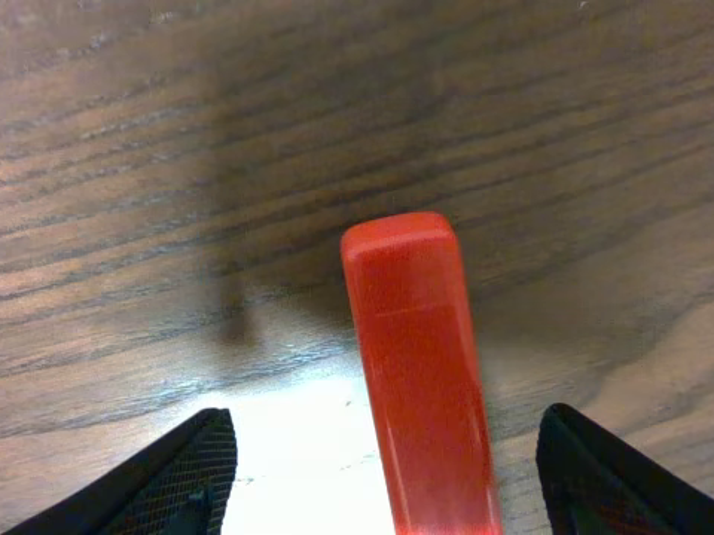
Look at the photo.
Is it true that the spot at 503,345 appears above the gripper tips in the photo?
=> yep
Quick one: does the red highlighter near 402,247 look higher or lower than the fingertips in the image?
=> higher
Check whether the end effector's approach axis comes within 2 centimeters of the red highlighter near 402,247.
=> nope
